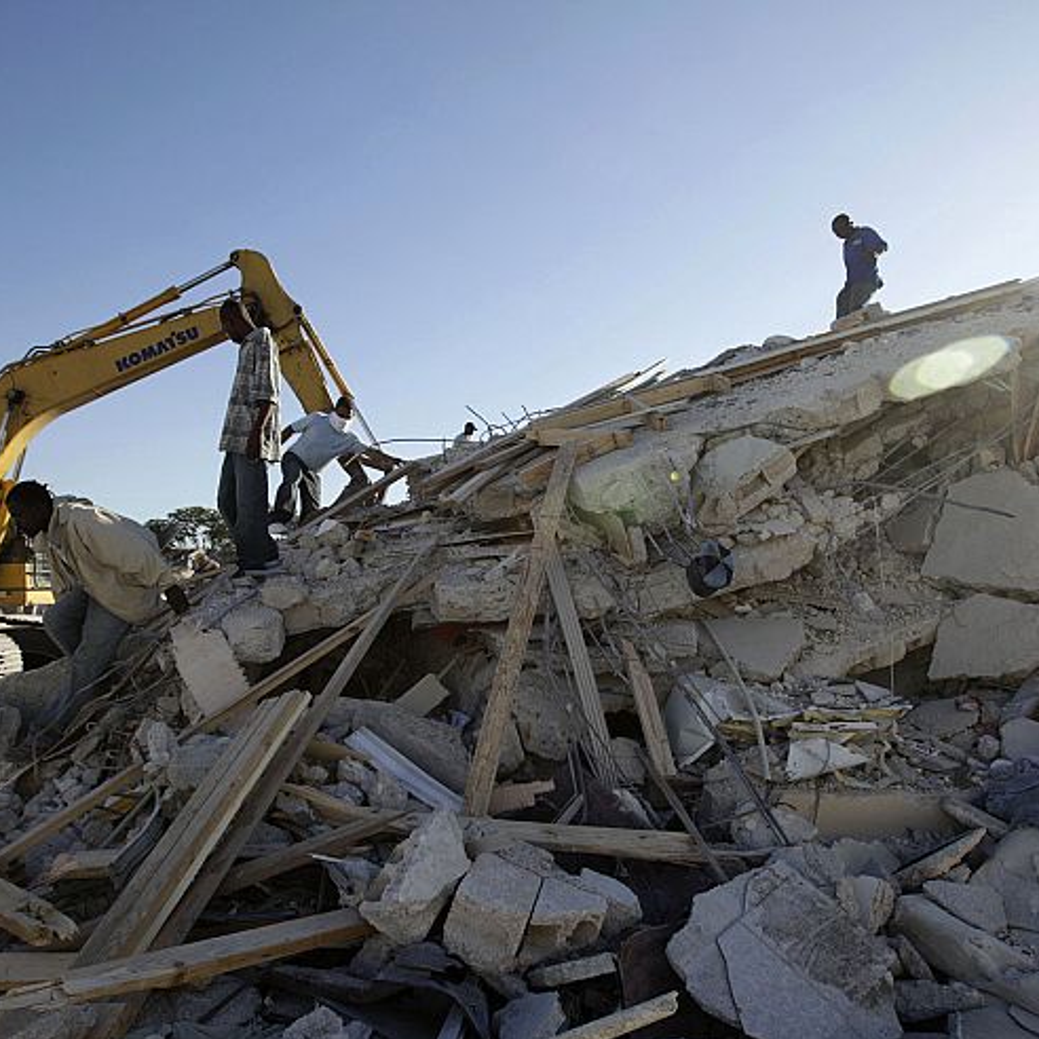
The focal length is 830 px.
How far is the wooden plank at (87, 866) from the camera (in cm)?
341.0
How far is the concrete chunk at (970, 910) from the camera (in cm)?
340.2
